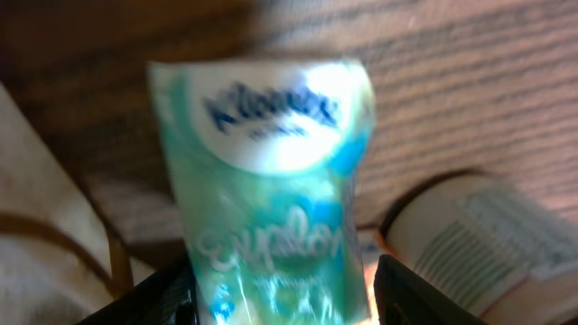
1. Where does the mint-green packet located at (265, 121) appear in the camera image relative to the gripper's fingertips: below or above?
above
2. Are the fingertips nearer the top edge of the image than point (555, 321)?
yes
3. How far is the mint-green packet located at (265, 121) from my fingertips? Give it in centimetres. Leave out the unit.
5.5
